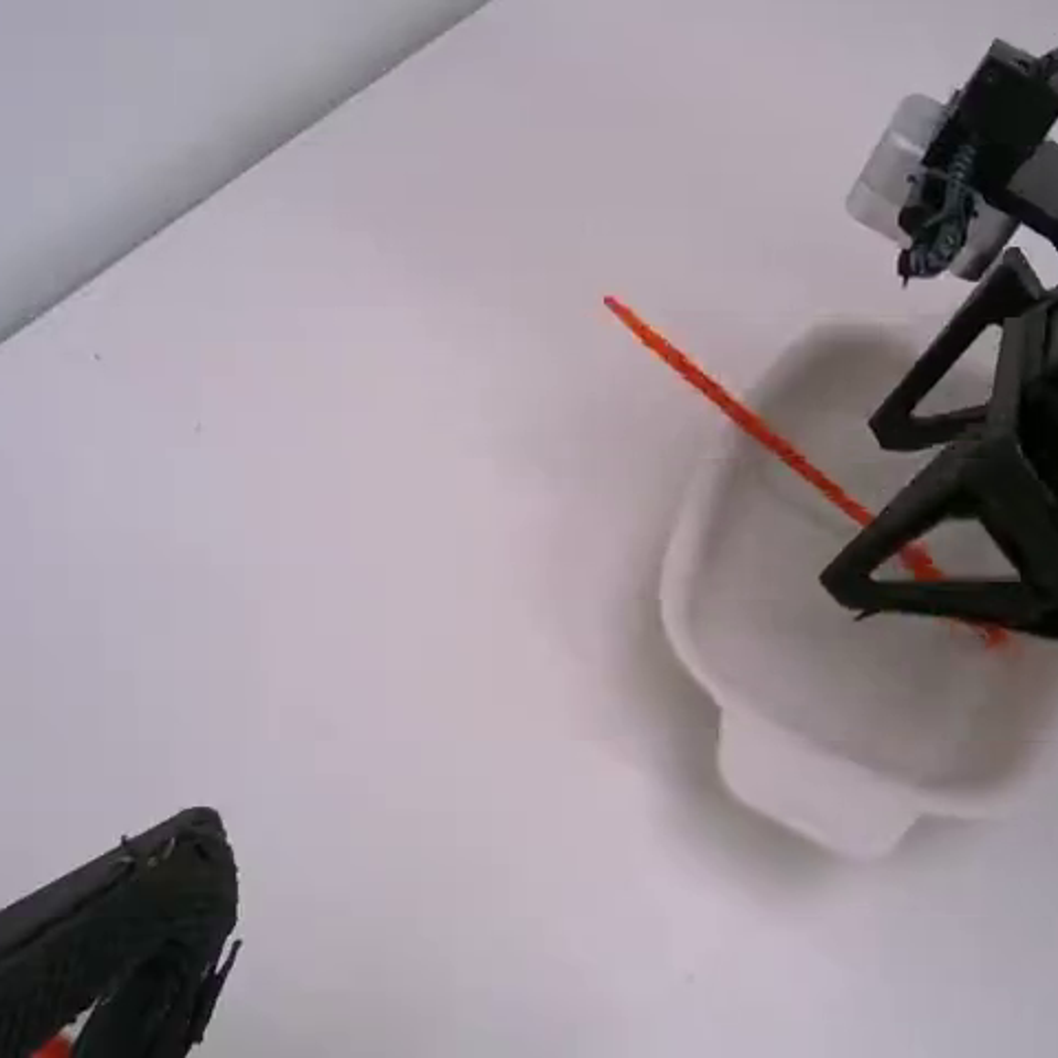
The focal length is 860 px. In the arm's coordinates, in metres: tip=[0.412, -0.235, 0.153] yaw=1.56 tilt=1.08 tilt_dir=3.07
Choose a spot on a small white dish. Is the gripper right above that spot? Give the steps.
Small white dish: at (810, 790)
Going straight down, the gripper lands at: (583, 1032)
Error right in the image: about 0.062 m
Error up in the image: about 0.059 m
Image right, in the arm's axes = (cos(yaw), sin(yaw)) = (cos(1.56), sin(1.56)) = (0.011, 1.000)
Image up, in the arm's axes = (-sin(yaw), cos(yaw)) = (-1.000, 0.011)
Move = error right * image right + error up * image up = 0.062 * (0.011, 1.000) + 0.059 * (-1.000, 0.011) = (-0.058, 0.063) m
Target = tip + move = (0.412, -0.235) + (-0.058, 0.063) = (0.354, -0.172) m
Distance to move = sqrt((-0.058)^2 + 0.063^2) = 0.086 m
Lined up (within 0.02 m)? 0.086 >= 0.02, so no
